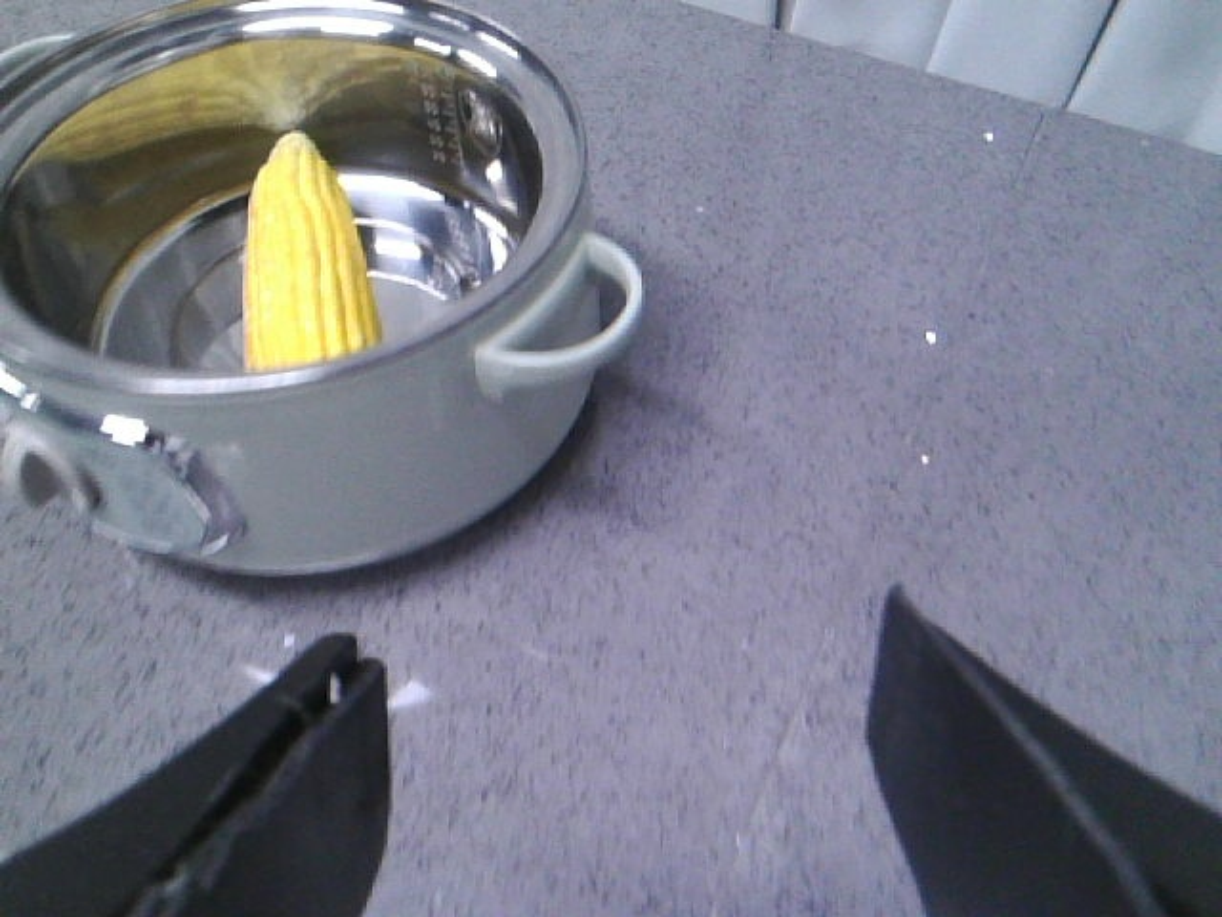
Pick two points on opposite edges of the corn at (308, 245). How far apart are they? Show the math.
Physical span ~ 4.5 cm
Endpoints: (246, 258), (357, 236)
Apparent span = sqrt((357 - 246)**2 + (258 - 236)**2) = 113 px
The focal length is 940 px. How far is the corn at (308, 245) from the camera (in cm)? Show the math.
Depth = focal length * physical span / apparent span = 940 * 4.5 / 113 = 37.4 cm
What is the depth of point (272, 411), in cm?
29.0
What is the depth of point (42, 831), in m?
0.34
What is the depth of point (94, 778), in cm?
34.7
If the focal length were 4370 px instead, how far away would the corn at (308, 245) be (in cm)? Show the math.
Depth = focal length * physical span / apparent span = 4370 * 4.5 / 113 = 174.0 cm
